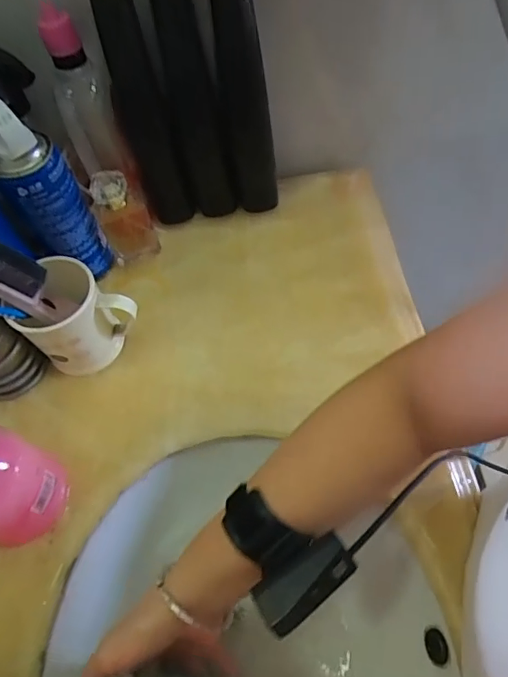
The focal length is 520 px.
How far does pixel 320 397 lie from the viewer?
49.6cm

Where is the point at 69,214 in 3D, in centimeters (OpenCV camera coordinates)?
(-17.6, -11.9, 51.6)

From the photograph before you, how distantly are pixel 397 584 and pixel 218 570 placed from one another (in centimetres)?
18.8

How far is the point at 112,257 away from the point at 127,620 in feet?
1.24

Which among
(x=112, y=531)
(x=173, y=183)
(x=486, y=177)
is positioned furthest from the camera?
(x=486, y=177)

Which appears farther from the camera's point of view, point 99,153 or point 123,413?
point 99,153

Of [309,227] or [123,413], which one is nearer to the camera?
[123,413]

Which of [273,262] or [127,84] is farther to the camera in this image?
[273,262]

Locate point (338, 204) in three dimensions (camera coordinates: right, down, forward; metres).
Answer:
(0.102, -0.160, 0.621)

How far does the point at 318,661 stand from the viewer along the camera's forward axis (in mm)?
469

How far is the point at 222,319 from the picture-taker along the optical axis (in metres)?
0.55

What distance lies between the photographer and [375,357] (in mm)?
516

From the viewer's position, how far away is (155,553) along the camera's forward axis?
54.1cm

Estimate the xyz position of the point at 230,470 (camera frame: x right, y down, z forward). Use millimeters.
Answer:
(-25, 141, 551)

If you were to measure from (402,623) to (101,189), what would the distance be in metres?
0.49

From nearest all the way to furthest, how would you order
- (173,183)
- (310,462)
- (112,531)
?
(310,462) < (112,531) < (173,183)

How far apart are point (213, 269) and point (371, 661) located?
412 millimetres

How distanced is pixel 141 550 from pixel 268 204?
41.0 centimetres

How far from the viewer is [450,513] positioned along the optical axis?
434 millimetres

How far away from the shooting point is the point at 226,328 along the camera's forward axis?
0.54 m

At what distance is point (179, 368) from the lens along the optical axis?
0.53 meters

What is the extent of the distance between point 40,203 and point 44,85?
0.390 feet

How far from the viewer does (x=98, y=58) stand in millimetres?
500
